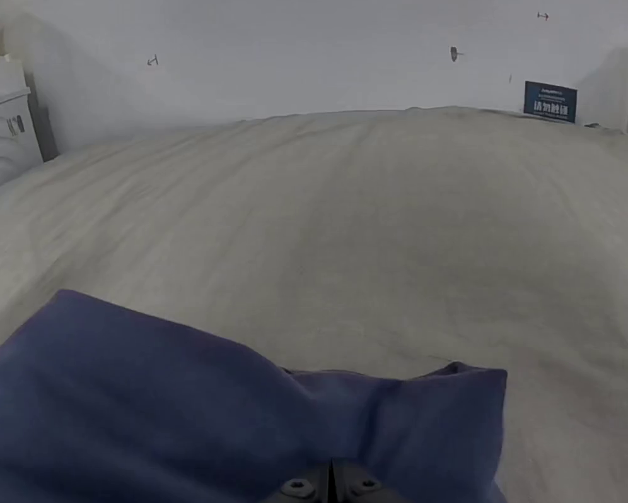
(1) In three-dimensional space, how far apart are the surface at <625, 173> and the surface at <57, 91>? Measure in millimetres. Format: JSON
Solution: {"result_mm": 1861}
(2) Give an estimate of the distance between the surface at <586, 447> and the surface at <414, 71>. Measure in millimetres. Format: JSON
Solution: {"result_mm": 1086}
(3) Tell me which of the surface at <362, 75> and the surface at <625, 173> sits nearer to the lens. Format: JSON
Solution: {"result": "surface at <625, 173>"}
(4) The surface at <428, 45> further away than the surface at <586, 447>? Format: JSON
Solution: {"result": true}
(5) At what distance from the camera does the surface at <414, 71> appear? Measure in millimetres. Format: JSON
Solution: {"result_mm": 974}
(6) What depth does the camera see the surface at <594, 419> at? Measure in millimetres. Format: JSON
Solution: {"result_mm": 114}
